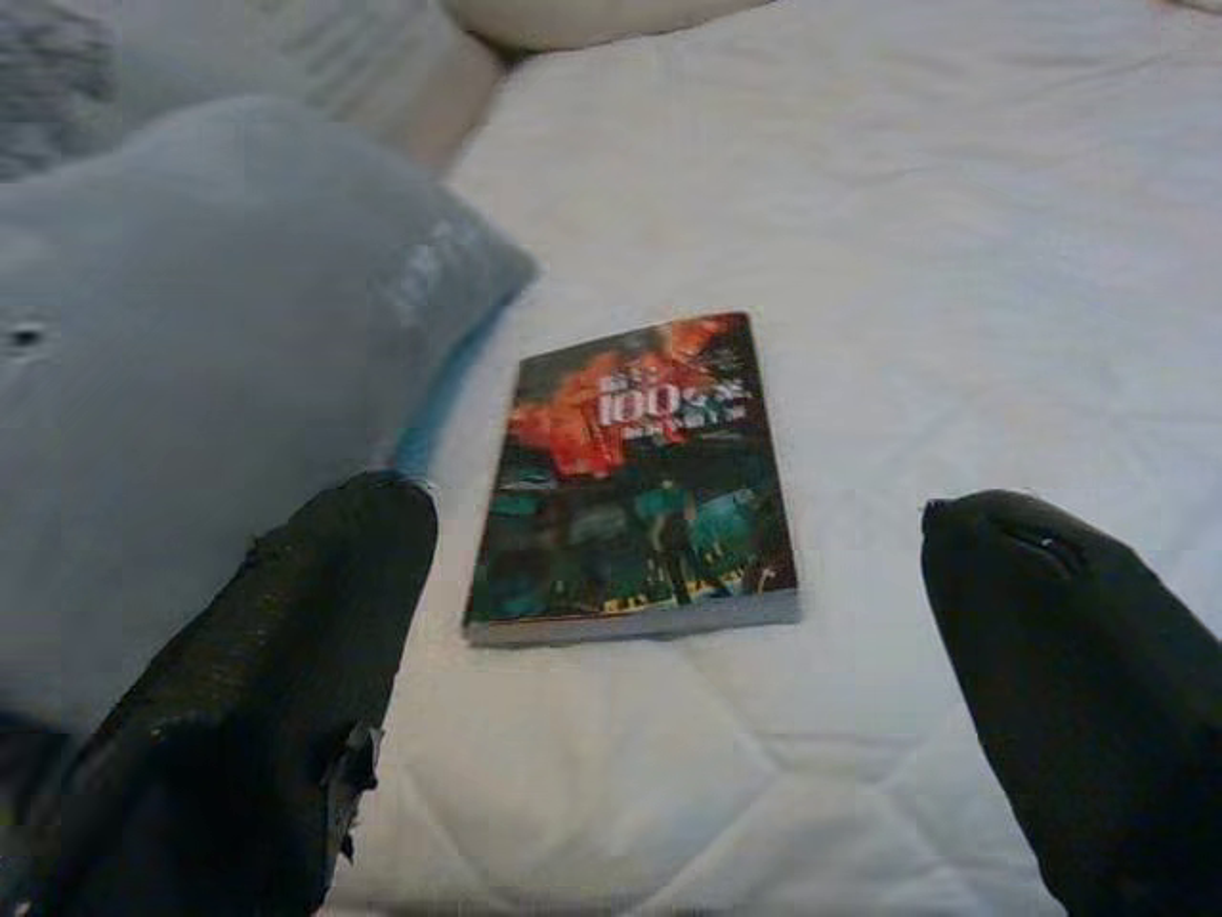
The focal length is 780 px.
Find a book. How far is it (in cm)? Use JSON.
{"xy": [638, 524], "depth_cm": 36.7}
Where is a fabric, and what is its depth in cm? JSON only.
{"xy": [239, 291], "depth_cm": 36.1}
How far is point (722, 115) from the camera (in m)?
0.804
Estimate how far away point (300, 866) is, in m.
0.067
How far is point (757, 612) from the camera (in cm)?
32.5
